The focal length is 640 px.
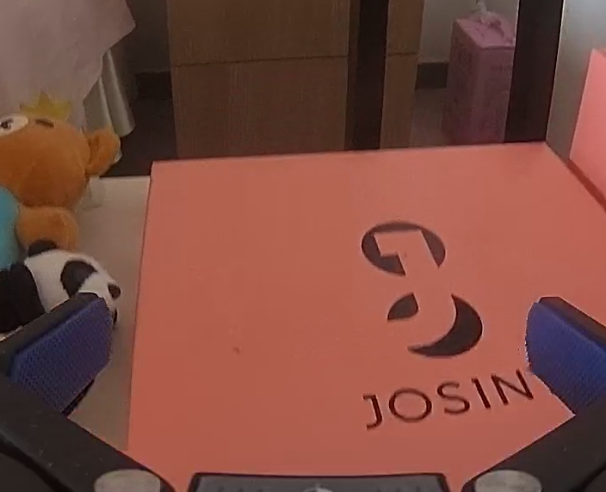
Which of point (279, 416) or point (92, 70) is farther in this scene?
point (92, 70)

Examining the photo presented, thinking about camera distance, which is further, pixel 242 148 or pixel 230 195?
pixel 242 148

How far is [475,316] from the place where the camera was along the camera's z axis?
326 mm

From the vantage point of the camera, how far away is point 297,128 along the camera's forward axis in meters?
1.029

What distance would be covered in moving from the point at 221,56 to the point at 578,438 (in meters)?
0.916

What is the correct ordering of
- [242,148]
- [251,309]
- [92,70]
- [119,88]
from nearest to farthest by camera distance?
[251,309], [92,70], [119,88], [242,148]

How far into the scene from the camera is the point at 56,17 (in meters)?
0.658

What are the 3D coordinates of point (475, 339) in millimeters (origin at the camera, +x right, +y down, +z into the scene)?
(85, 48, 313)

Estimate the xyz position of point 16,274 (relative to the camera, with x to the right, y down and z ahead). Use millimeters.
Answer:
(-142, 18, 299)

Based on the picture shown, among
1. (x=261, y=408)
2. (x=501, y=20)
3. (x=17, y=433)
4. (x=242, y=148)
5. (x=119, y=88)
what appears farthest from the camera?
(x=501, y=20)

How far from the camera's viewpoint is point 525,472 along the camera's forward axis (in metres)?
0.066

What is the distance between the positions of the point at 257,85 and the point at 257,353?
0.725 metres

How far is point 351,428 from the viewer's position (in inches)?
10.63

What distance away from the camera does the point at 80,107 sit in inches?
29.49

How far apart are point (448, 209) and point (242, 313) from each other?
0.506 feet

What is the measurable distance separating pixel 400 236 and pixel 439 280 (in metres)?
0.043

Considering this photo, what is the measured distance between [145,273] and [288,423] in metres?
0.126

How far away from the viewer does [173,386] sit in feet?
0.937

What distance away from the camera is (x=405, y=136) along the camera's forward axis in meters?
1.088

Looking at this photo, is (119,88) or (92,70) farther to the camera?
(119,88)

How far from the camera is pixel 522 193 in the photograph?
1.370 ft

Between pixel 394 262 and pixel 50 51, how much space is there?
1.585ft

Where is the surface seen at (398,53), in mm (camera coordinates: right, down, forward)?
(150, -300, 976)
